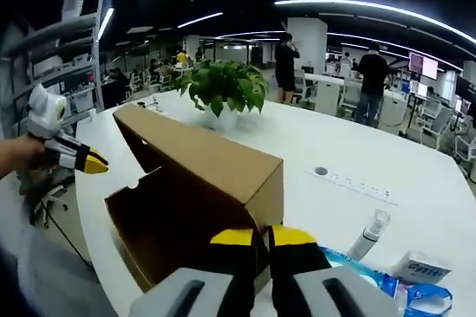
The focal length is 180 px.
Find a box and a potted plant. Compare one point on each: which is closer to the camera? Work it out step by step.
Box: at (218, 173), depth ≈ 10.5 cm
Potted plant: at (224, 87), depth ≈ 63.5 cm
Compare the depths: 10.5 < 63.5
Closer to the camera: box
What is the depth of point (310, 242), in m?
0.083
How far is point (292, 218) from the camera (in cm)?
36.0
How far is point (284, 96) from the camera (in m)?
2.987
